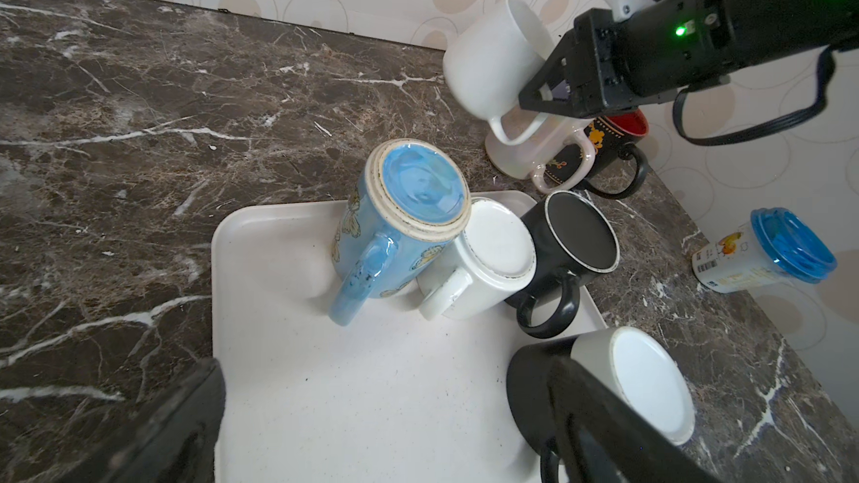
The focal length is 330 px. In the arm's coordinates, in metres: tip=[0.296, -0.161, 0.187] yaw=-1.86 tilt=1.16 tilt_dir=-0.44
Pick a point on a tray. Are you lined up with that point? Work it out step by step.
Tray: at (329, 381)
Spot straight below the gripper: (301, 433)
Gap right in the image ≈ 0.017 m
Gap up in the image ≈ 0.031 m
Image right, in the arm's axes = (cos(yaw), sin(yaw)) = (cos(-1.86), sin(-1.86)) = (-0.285, -0.958)
Image up, in the arm's axes = (-sin(yaw), cos(yaw)) = (0.958, -0.285)
Move = gap right × image right + gap up × image up = 0.017 × (-0.285, -0.958) + 0.031 × (0.958, -0.285) = (0.025, -0.025) m
Target = tip + move = (0.296, -0.161) + (0.025, -0.025) = (0.321, -0.186) m
Length of the move = √(0.025² + (-0.025)²) = 0.035 m
Lined up (within 0.02 m)? 0.035 ≥ 0.02, so no
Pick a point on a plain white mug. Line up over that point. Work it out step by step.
Plain white mug: at (490, 58)
Spot straight below the gripper: (301, 433)
Gap right in the image ≈ 0.116 m
Gap up in the image ≈ 0.268 m
Image right, in the arm's axes = (cos(yaw), sin(yaw)) = (cos(-1.86), sin(-1.86)) = (-0.285, -0.958)
Image up, in the arm's axes = (-sin(yaw), cos(yaw)) = (0.958, -0.285)
Move = gap right × image right + gap up × image up = 0.116 × (-0.285, -0.958) + 0.268 × (0.958, -0.285) = (0.224, -0.188) m
Target = tip + move = (0.296, -0.161) + (0.224, -0.188) = (0.520, -0.349) m
Length of the move = √(0.224² + (-0.188)²) = 0.292 m
Already lined up (within 0.02 m)? 0.292 ≥ 0.02, so no
